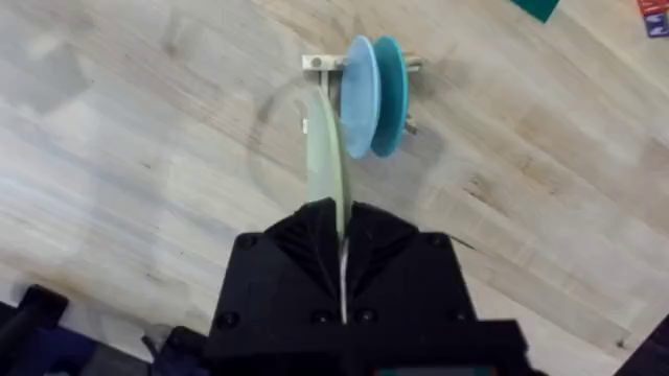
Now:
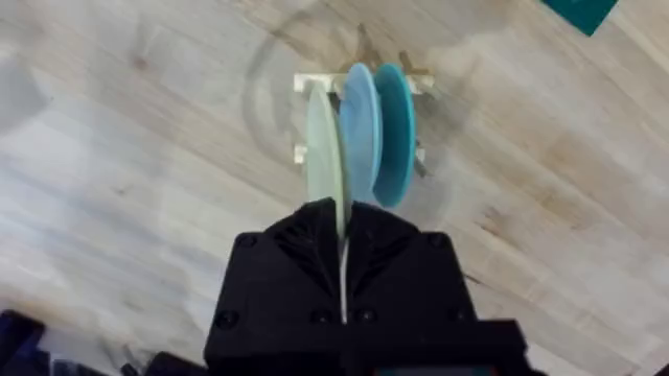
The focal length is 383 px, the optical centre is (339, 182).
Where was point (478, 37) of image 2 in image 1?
[454, 23]
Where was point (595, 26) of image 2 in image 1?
[548, 14]
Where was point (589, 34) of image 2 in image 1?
[543, 21]
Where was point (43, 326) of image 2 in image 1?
[66, 301]
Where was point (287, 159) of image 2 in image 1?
[296, 131]
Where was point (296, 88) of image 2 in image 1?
[304, 66]
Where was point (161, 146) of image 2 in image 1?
[185, 123]
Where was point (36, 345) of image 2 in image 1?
[57, 321]
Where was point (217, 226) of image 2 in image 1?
[233, 197]
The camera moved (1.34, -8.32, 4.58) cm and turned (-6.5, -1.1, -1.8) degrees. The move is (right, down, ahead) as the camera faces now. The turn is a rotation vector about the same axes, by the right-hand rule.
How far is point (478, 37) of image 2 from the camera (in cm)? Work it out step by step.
In image 1: (454, 23)
Lens distortion: small
Without the rotation = (454, 23) rotated by (6.5, 1.1, 1.8) degrees = (475, -28)
Disparity in y = -28 - 37 = -65 px
Pixels from centre = -28 - 182 = -210 px
Depth = (focal length * move down - pixels from centre * move ahead) / disparity = (383 * (-8.32) - (-210) * 4.58) / (-65) = (-3186.56 - (-961.8)) / (-65) = -2224.76 / (-65) = 34.2 cm
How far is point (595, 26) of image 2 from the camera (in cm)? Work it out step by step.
In image 1: (548, 14)
Lens distortion: small
Without the rotation = (548, 14) rotated by (6.5, 1.1, 1.8) degrees = (577, -36)
Disparity in y = -36 - 26 = -62 px
Pixels from centre = -36 - 182 = -218 px
Depth = (focal length * move down - pixels from centre * move ahead) / disparity = (383 * (-8.32) - (-218) * 4.58) / (-62) = (-3186.56 - (-998.44)) / (-62) = -2188.12 / (-62) = 35.3 cm
